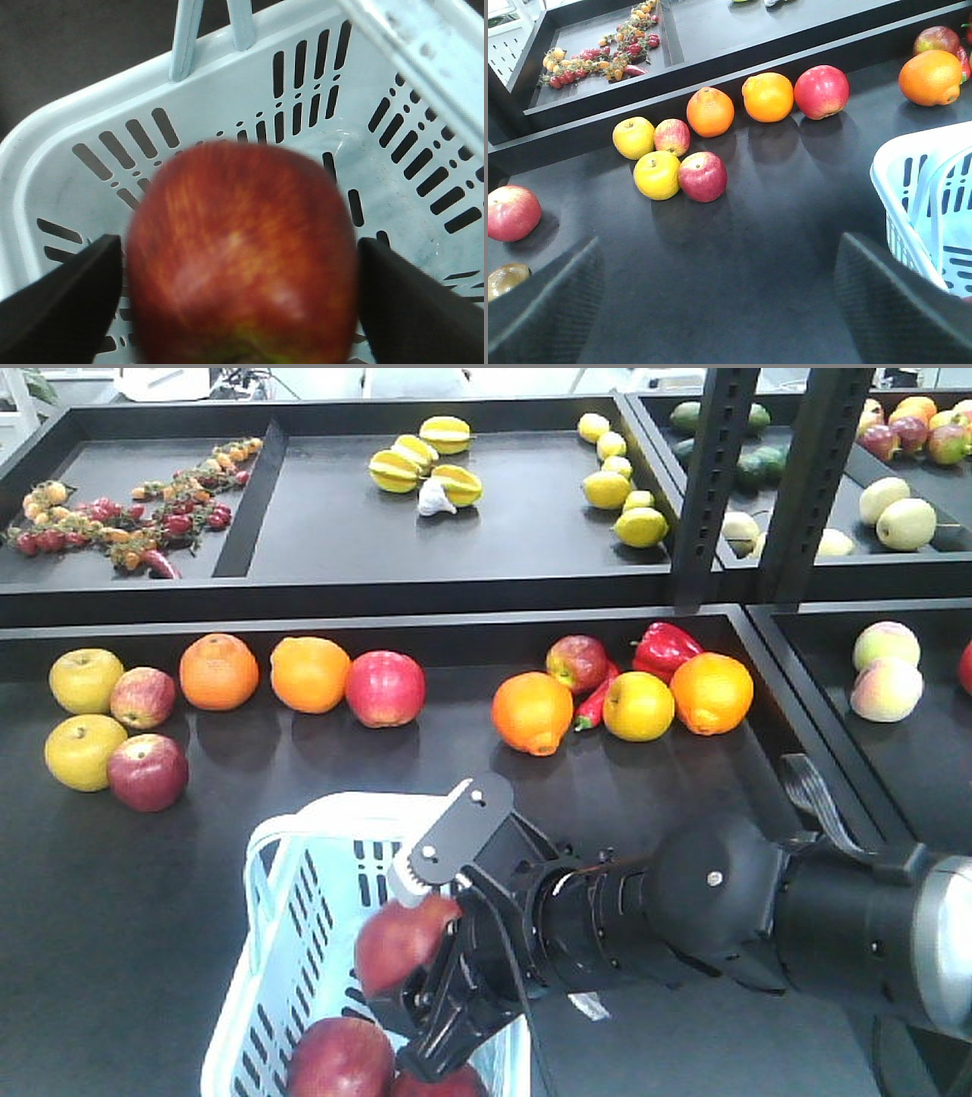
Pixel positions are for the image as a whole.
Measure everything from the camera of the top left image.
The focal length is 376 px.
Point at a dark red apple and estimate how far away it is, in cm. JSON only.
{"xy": [242, 257], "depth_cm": 9.3}
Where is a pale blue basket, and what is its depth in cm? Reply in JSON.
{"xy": [75, 129], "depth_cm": 19.6}
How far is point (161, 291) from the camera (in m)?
0.094
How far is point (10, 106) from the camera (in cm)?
37.7
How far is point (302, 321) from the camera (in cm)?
8.9
